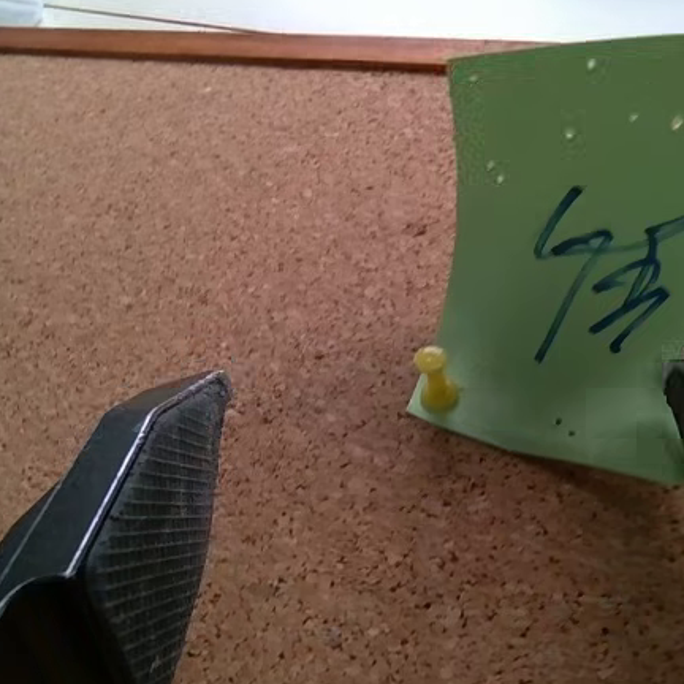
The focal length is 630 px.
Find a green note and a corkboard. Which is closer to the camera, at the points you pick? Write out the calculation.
Green note: pixel (602, 152), depth ≈ 10.1 cm
Corkboard: pixel (106, 228), depth ≈ 17.6 cm
Depths: 10.1 < 17.6
Closer to the camera: green note
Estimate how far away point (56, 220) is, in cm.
18.3
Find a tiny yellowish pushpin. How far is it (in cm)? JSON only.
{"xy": [431, 358], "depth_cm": 11.5}
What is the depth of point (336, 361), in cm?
13.3
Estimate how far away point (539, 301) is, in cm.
11.4
